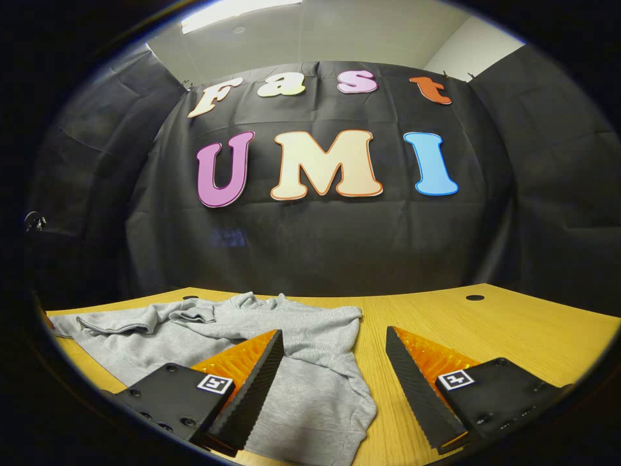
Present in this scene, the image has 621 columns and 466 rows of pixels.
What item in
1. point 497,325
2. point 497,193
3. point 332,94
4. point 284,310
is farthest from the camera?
point 332,94

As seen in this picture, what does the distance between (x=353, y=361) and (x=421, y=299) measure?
0.396 m

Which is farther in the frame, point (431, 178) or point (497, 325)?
point (431, 178)

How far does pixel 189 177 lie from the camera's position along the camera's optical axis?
2.544 ft

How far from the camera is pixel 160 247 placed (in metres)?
0.785

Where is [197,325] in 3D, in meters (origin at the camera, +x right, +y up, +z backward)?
(-0.223, -0.196, -0.319)

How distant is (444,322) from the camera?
0.328 m

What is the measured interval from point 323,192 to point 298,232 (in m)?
0.166

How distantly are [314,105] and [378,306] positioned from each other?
34.09 inches

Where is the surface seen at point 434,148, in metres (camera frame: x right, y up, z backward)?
(0.441, 0.359, -0.607)

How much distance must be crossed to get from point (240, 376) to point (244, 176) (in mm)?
741

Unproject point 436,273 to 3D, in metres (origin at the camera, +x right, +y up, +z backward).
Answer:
(0.416, -0.152, -0.588)

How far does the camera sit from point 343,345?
0.260 m

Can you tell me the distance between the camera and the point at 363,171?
64.6 centimetres

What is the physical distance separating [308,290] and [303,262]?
107 mm

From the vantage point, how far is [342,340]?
29.0cm

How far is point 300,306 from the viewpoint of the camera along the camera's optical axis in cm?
48.2

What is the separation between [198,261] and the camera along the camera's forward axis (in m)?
0.740

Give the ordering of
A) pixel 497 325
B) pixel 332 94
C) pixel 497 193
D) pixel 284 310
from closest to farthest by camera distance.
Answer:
pixel 497 325 → pixel 284 310 → pixel 497 193 → pixel 332 94

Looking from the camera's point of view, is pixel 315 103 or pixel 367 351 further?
pixel 315 103

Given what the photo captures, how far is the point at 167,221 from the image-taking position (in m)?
0.782

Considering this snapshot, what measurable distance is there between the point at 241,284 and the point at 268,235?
0.227 meters

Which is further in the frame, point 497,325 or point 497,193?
point 497,193
